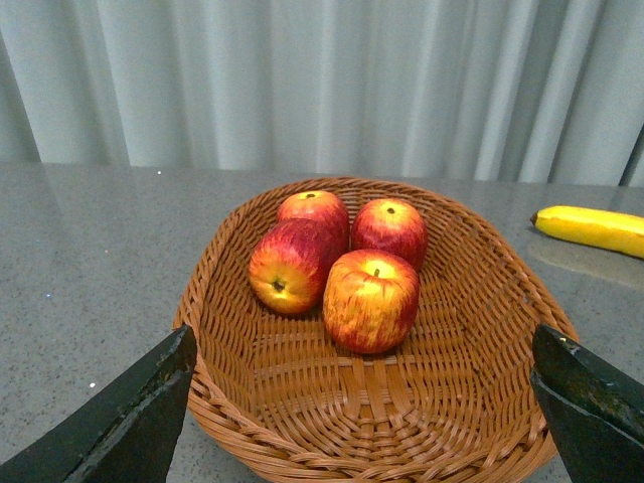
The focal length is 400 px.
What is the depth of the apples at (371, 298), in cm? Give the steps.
True size ≈ 7.3 cm
Endpoints: (361, 353), (380, 250)
Size in the image = √((380 - 361)² + (353 - 250)²) = 105 px
Distance from the camera = focal length × true size / size in the image = 400 × 7.3 / 105 = 27.8 cm
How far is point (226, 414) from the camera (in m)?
0.179
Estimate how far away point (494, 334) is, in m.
0.281
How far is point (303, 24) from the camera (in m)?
0.578
